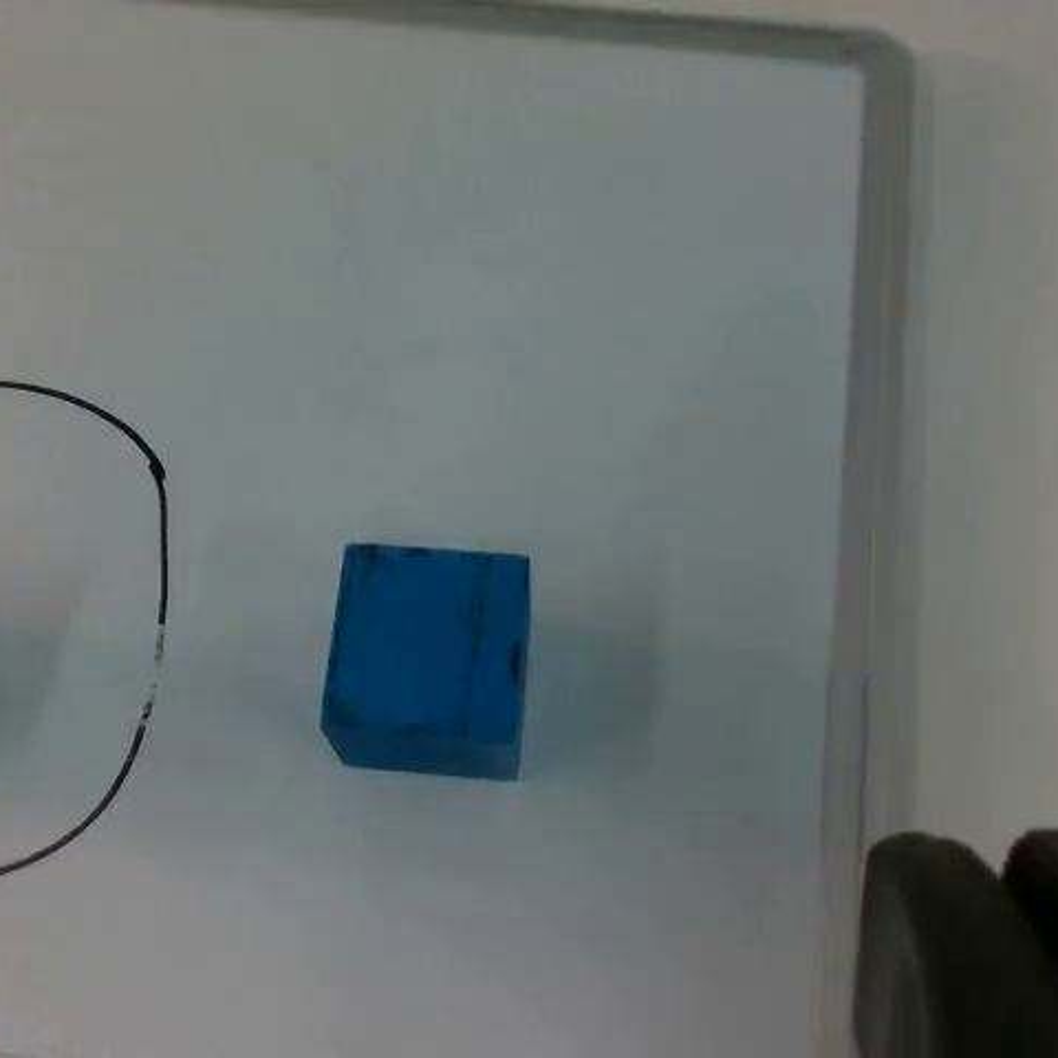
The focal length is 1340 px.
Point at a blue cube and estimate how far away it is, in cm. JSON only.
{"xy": [424, 682], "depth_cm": 33.3}
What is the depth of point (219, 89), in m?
0.48
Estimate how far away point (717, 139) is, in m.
0.46
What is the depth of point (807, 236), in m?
0.44
